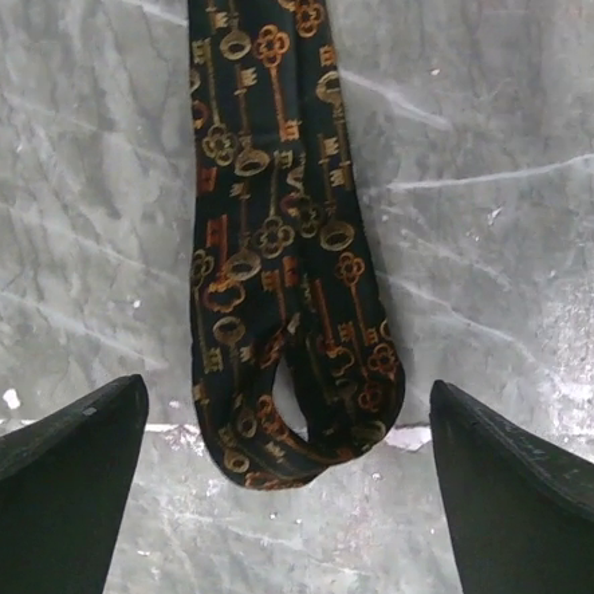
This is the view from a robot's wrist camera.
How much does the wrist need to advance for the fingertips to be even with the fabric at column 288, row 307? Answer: 25mm
